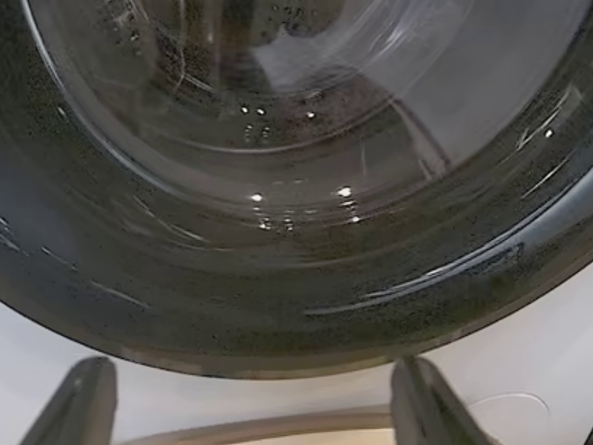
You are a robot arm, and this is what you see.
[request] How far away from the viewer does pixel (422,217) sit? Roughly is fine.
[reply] 17 inches
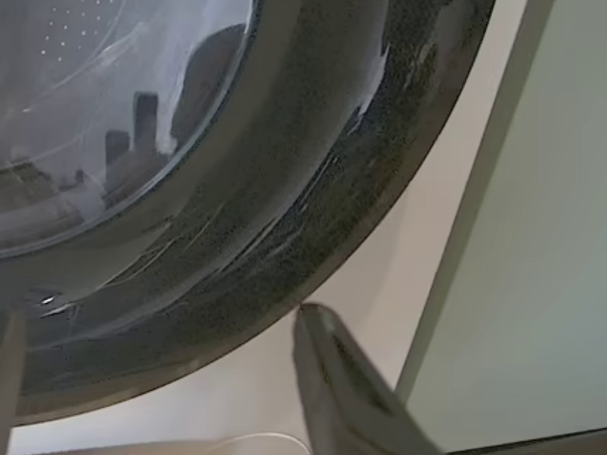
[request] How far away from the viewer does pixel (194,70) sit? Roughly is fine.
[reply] 13 inches
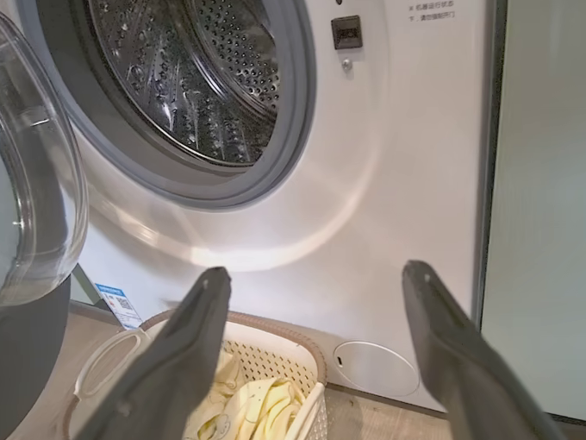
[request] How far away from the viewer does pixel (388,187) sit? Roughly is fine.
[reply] 14 inches
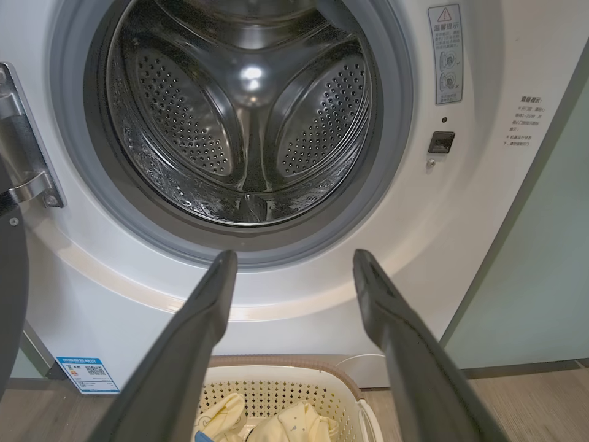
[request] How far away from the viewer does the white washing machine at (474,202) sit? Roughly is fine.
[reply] 12 inches
